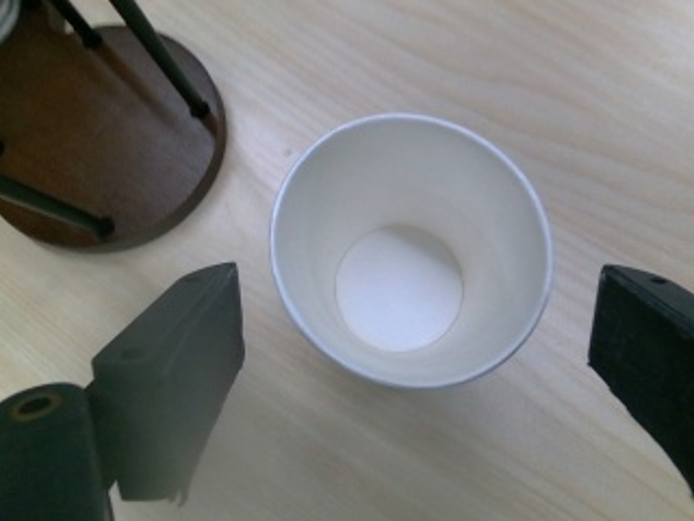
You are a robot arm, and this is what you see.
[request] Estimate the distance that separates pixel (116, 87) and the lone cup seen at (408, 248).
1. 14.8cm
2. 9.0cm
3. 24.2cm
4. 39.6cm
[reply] 1.
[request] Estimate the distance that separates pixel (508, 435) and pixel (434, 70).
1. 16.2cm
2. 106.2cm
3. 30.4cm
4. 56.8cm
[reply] 1.
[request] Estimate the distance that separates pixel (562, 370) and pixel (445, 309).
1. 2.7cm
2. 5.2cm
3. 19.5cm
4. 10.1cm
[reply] 2.
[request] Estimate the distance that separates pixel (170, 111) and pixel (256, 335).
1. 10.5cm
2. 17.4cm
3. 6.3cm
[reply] 1.
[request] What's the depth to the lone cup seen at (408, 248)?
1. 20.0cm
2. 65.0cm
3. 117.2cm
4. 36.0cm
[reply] 1.
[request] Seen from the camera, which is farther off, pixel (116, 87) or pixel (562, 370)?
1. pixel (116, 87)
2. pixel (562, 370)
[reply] 1.
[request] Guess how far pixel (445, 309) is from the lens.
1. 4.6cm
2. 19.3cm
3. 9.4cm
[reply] 2.
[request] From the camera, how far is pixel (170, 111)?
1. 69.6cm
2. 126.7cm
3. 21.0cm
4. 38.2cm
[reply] 3.
